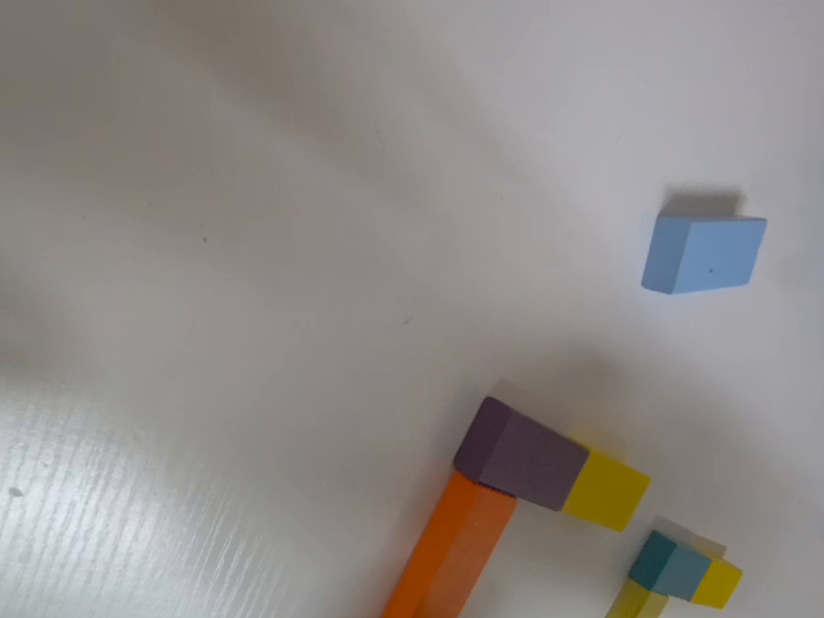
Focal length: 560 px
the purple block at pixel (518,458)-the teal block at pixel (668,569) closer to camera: The purple block.
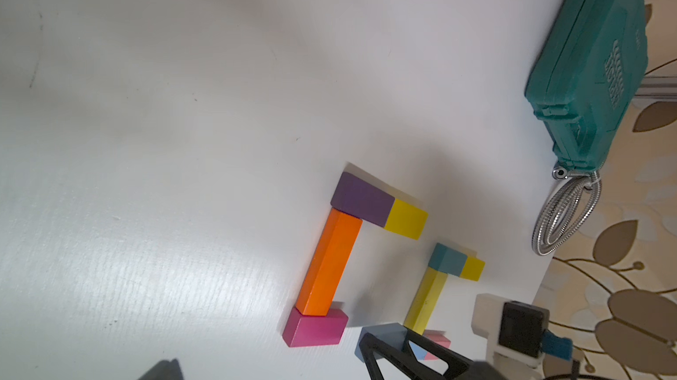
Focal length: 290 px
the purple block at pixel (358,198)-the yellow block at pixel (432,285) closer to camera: The purple block.
